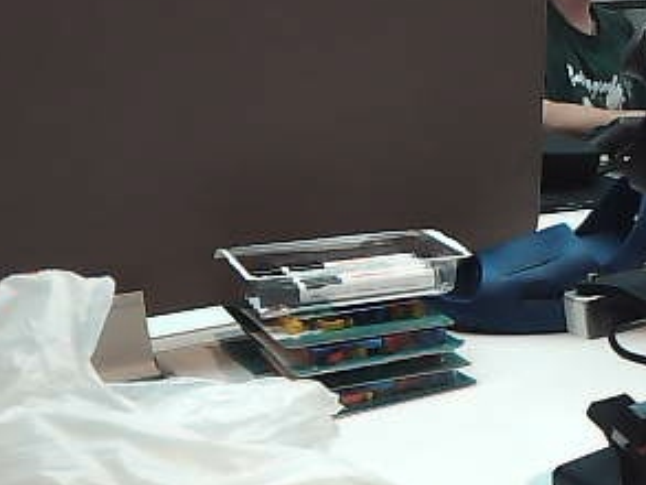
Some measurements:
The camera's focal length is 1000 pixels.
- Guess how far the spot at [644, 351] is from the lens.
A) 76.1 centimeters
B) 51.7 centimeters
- A)
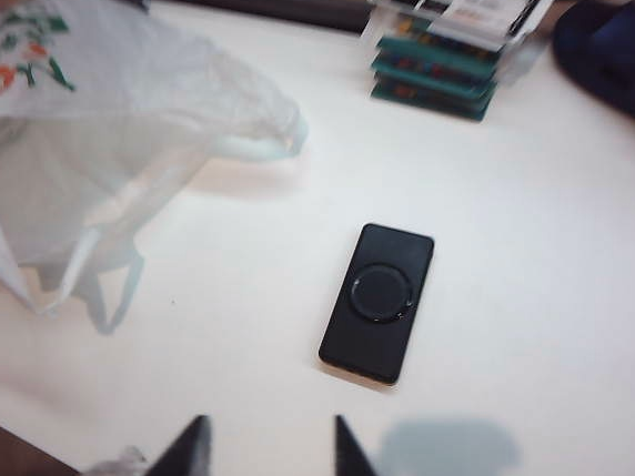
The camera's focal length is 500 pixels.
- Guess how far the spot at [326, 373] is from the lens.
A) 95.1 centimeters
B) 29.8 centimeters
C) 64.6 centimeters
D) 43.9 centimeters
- D)
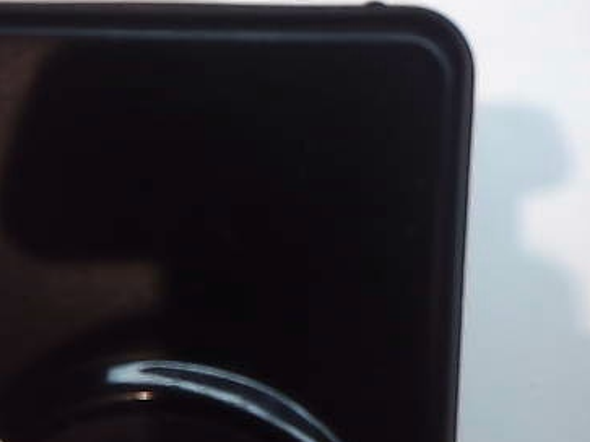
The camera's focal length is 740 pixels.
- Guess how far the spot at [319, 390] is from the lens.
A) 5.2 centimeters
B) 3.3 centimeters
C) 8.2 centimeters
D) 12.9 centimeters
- C)
